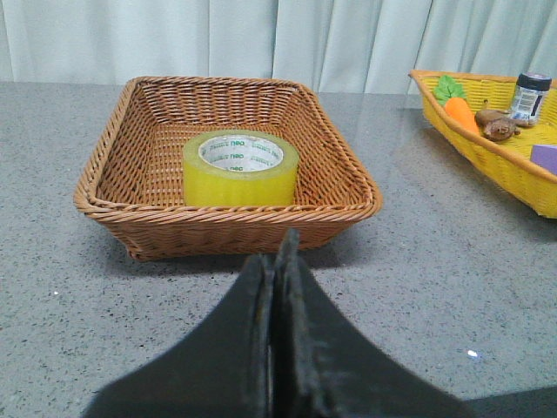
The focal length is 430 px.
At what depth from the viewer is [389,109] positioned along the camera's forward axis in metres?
0.774

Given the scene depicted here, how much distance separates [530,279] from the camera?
0.390m

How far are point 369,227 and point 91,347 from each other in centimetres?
27.3

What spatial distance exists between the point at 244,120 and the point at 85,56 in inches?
12.21

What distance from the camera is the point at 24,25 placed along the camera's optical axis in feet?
2.211

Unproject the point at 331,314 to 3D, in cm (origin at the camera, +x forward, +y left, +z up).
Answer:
(8.0, -1.0, -2.3)

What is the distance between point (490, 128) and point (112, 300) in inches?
21.96

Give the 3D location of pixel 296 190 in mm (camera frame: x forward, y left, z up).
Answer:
(474, -19, 2)

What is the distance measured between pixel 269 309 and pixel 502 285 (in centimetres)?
35.1

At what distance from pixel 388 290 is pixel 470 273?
0.282ft

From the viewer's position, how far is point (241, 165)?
18.33 inches

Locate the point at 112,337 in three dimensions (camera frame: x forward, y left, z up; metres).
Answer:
(0.296, 0.114, -0.100)

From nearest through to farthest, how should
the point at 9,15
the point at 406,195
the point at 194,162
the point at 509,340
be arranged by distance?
1. the point at 509,340
2. the point at 194,162
3. the point at 406,195
4. the point at 9,15

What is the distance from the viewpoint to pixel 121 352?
0.939ft

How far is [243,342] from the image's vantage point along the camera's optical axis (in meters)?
0.069

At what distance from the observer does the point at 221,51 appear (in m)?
0.716

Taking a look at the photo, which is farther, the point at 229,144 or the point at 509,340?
the point at 229,144

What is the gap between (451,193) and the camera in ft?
1.690

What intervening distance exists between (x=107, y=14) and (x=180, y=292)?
53.6 centimetres

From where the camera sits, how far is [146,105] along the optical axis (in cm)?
57.3

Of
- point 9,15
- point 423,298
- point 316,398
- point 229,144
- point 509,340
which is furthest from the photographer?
point 9,15

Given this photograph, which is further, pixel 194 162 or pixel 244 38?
pixel 244 38

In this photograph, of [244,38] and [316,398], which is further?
[244,38]
